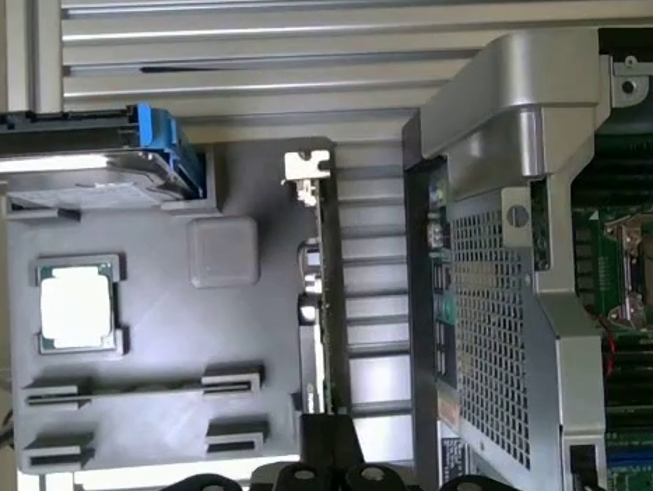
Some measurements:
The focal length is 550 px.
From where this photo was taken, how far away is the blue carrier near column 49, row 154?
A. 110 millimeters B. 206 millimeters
B.
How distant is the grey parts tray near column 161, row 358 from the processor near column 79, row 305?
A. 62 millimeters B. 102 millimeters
A.
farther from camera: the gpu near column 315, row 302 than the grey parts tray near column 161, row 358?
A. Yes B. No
B.
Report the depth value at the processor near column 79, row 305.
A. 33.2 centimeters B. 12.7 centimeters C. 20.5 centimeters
A.
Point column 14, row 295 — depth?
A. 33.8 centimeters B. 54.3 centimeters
A.
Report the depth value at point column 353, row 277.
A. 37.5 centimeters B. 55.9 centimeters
A.
